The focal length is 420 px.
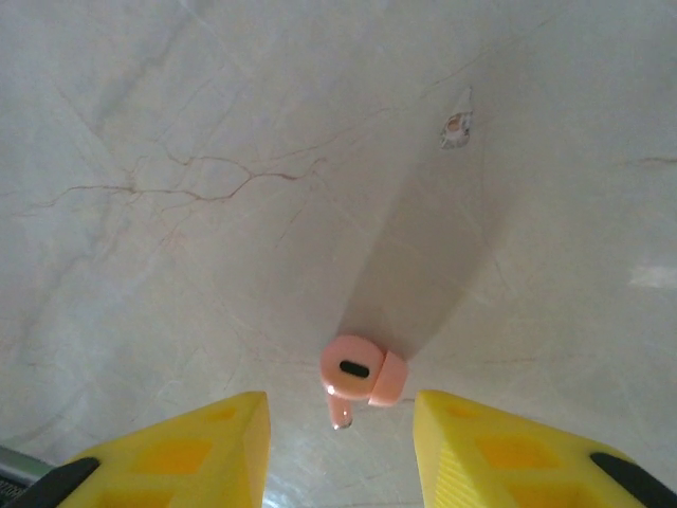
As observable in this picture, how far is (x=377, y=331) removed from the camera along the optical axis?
10.6 centimetres

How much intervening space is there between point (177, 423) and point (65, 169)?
9.0cm

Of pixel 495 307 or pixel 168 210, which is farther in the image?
pixel 168 210

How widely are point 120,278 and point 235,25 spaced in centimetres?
8.8

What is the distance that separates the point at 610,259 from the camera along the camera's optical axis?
3.11 inches

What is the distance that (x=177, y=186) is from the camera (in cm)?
11.0

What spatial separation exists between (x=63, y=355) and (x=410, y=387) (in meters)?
0.142

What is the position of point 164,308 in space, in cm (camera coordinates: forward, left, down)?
(13.2, 5.4, 1.7)

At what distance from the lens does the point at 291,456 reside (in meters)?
0.140

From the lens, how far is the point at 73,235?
0.437 ft

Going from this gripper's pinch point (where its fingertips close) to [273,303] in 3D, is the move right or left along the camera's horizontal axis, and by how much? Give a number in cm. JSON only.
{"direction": "left", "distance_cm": 1.8}

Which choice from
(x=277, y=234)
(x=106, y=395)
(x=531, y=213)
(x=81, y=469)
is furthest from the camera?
(x=106, y=395)

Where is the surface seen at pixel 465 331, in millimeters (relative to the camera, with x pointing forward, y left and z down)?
(97, -31, 18)

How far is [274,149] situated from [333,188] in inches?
0.65

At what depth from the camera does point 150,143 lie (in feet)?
0.351

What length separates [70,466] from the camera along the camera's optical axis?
0.204 feet

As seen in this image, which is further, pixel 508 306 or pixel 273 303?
pixel 273 303

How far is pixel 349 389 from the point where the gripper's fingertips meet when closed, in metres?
0.007

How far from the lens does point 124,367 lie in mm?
155

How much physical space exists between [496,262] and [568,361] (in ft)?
0.091

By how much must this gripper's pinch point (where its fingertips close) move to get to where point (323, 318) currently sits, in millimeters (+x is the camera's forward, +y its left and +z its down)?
(17, 4, -19)

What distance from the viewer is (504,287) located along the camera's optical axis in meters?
0.089

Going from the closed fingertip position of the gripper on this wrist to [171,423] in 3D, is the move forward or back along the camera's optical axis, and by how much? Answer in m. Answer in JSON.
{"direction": "back", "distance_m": 0.018}

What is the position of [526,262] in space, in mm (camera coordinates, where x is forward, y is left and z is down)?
(85, -40, 2)

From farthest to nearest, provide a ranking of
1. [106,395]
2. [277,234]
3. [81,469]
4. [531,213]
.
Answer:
[106,395] > [277,234] > [531,213] > [81,469]

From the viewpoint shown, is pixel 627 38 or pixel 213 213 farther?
pixel 213 213
